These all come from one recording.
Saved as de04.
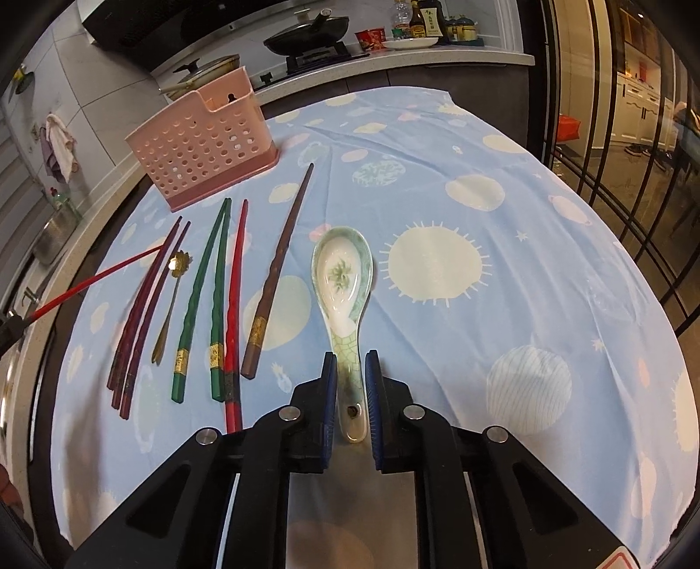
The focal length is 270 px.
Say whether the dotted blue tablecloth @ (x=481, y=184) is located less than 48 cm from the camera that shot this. yes
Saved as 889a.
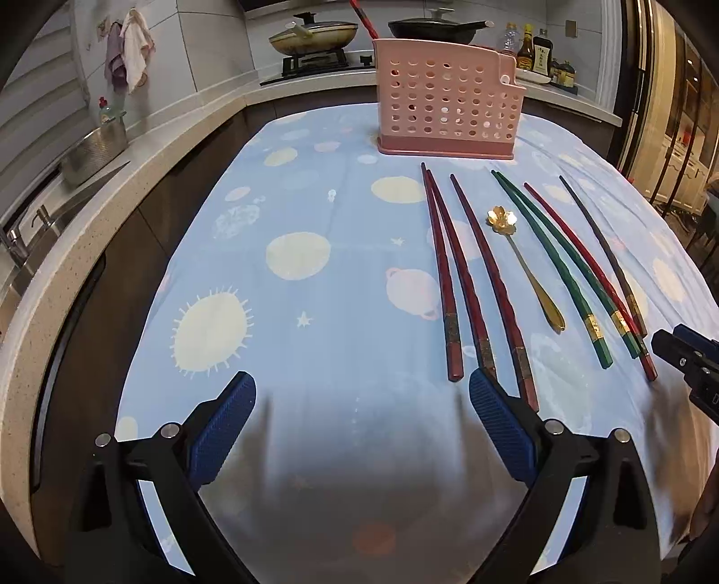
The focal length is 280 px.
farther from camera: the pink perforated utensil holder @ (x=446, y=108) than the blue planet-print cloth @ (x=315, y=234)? yes
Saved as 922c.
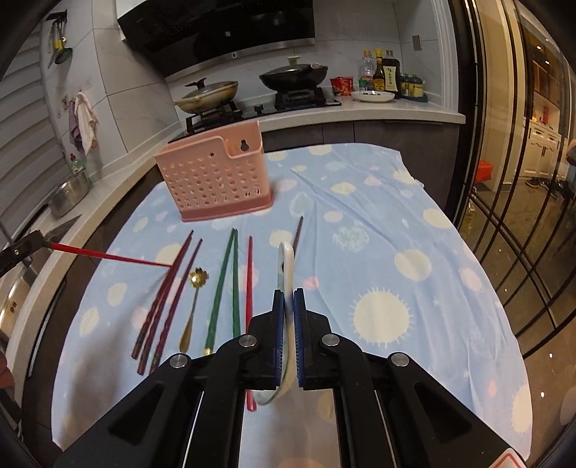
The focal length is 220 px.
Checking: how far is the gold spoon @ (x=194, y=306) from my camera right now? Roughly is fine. 26 cm or so.
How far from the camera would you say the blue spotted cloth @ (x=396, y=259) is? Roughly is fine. I'd say 26 cm.
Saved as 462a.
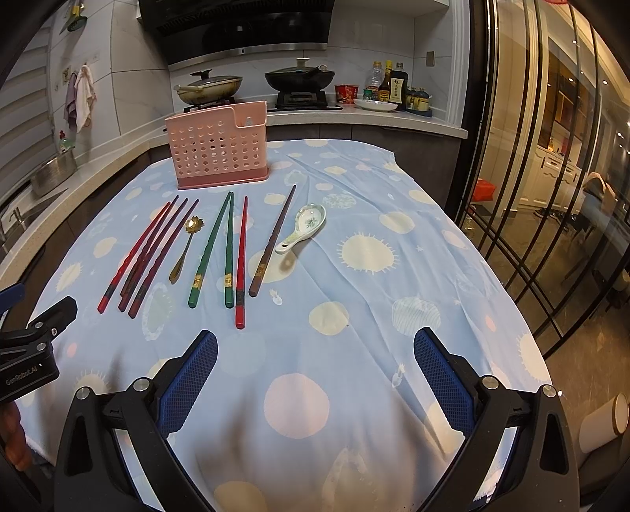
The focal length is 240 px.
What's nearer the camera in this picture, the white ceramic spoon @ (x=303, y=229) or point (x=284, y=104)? The white ceramic spoon @ (x=303, y=229), by the look of it.
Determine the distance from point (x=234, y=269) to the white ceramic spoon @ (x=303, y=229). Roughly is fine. It's about 10 cm.
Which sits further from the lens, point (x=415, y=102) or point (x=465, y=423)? Point (x=415, y=102) is further.
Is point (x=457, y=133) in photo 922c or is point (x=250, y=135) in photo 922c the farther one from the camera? Point (x=457, y=133) in photo 922c.
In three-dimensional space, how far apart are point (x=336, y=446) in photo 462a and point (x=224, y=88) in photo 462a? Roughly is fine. They're about 119 cm apart.
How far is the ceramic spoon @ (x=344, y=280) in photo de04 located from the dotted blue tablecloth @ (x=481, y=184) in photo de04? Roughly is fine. Approximately 15 cm.
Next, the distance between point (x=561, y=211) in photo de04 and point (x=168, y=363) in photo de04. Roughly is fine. roughly 33 cm
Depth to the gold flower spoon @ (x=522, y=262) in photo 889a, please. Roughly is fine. 18 cm.
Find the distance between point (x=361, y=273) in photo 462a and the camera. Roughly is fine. About 25 cm from the camera.
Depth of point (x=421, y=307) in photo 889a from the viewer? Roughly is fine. Roughly 17 cm.
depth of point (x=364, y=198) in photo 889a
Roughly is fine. The camera is 24 cm from point (x=364, y=198) in photo 889a.
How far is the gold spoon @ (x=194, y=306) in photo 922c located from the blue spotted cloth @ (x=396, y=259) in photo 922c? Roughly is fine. ~26 cm
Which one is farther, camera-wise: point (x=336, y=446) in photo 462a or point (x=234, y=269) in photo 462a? That would be point (x=234, y=269) in photo 462a.
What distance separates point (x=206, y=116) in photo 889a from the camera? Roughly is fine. 43 cm from the camera.
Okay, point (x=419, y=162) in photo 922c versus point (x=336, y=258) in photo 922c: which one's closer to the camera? Point (x=336, y=258) in photo 922c is the nearer one.
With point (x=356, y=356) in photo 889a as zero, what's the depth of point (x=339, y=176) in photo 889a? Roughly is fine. It's 13 cm deeper.
